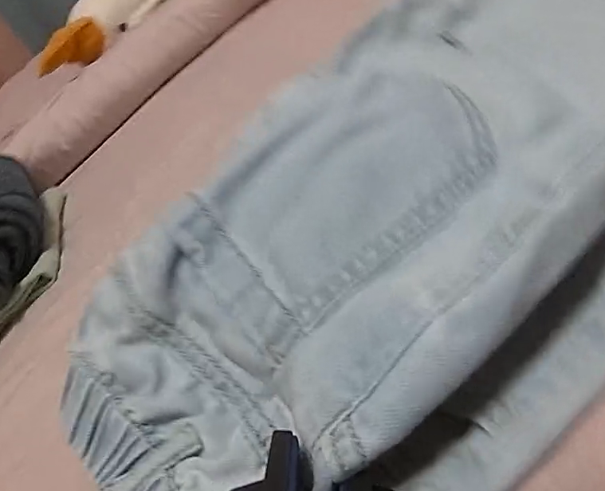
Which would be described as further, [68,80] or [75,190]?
[68,80]

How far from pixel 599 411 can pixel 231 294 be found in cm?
12.0

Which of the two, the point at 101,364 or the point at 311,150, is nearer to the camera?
the point at 101,364

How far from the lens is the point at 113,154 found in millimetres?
481

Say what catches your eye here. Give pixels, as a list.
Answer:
- light blue denim pants (400, 221)

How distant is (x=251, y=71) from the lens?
40.1 centimetres

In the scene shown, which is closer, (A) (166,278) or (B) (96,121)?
(A) (166,278)

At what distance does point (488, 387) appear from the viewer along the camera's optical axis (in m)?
0.118

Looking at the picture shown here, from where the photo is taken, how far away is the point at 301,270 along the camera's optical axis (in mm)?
163

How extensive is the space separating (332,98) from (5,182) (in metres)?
0.342

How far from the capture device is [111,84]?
526 mm

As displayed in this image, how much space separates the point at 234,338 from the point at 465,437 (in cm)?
7.9

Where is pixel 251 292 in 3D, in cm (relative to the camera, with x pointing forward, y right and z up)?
(16.3, -1.7, -1.6)

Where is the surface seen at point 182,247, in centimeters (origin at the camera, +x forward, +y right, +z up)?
(17.9, -4.4, 0.0)

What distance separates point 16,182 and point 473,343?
17.25 inches

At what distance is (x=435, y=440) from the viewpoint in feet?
0.385

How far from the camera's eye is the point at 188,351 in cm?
15.9

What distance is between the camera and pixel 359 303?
13.0 cm
